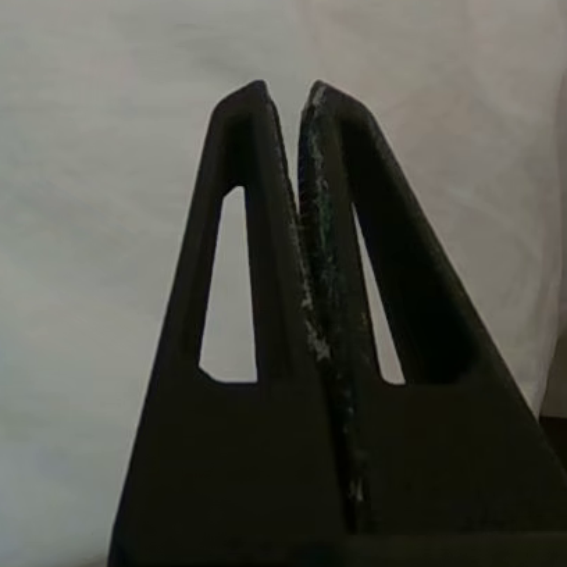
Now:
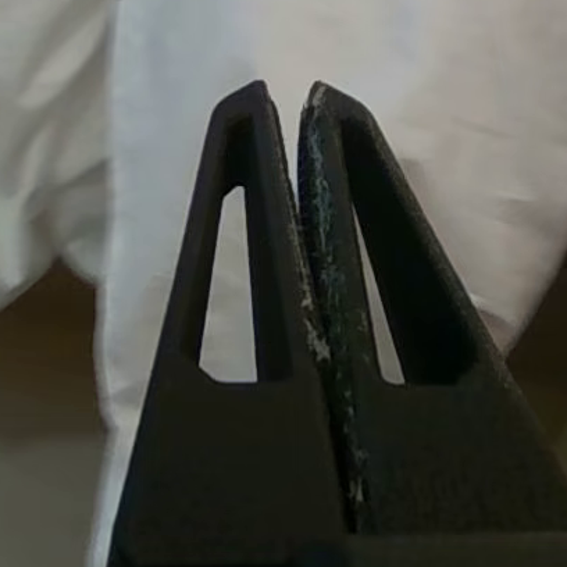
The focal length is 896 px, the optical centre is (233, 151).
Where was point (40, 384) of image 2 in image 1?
out of view
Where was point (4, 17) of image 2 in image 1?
out of view
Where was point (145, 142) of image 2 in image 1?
out of view
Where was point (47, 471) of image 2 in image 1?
out of view
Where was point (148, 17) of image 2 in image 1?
out of view
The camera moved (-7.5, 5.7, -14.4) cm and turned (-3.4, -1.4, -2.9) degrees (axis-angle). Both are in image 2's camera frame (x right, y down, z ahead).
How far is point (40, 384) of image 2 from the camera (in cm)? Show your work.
Match in image 1: out of view, so can't triangulate
Depth by eye ≈ 90.9 cm
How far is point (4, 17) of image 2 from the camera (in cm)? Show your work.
Match in image 1: out of view, so can't triangulate
Depth by eye ≈ 47.5 cm
